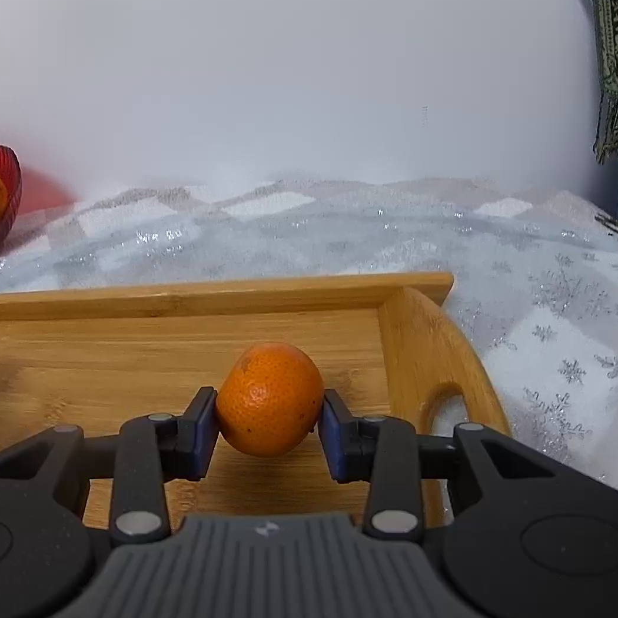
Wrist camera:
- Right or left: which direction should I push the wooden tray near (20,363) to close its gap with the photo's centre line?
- Right
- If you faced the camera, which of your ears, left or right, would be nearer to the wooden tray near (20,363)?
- Right
